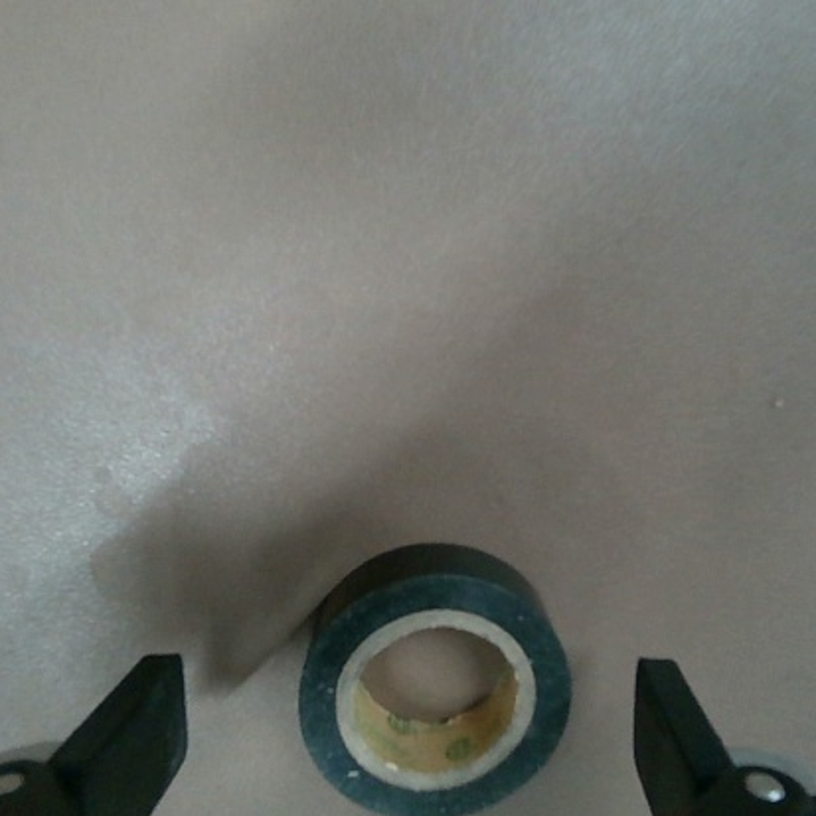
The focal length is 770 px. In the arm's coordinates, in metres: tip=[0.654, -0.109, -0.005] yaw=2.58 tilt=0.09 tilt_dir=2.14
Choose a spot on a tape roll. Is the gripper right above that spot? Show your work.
Tape roll: pixel (435, 682)
Going straight down, the gripper lands at: (410, 709)
Gap right in the picture ≈ 0.006 m
Gap up in the picture ≈ 0.006 m
Picture right, in the arm's axes = (cos(yaw), sin(yaw)) = (cos(2.58), sin(2.58)) = (-0.846, 0.533)
Picture up, in the arm's axes = (-sin(yaw), cos(yaw)) = (-0.533, -0.846)
Move = gap right × picture right + gap up × picture up = 0.006 × (-0.846, 0.533) + 0.006 × (-0.533, -0.846) = (-0.008, -0.002) m
Goal = tip + move = (0.654, -0.109) + (-0.008, -0.002) = (0.646, -0.111) m
Length of the move = √((-0.008)² + (-0.002)²) = 0.008 m
Lined up (within 0.02 m)? 0.008 < 0.02, so yes
